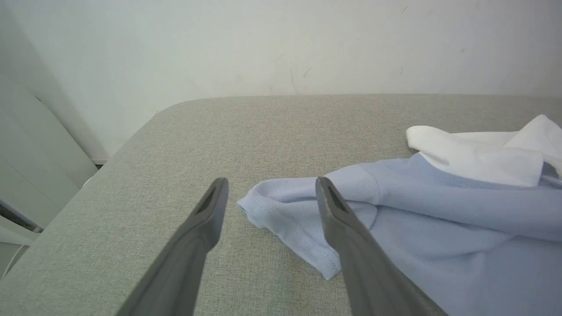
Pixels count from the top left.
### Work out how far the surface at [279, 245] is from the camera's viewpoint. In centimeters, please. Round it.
about 18 cm

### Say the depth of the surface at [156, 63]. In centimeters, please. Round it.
about 58 cm

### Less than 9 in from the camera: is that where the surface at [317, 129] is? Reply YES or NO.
NO

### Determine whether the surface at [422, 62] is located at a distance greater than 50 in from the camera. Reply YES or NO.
NO

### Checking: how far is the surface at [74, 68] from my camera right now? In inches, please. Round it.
about 24 in

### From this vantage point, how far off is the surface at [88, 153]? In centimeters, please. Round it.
about 85 cm

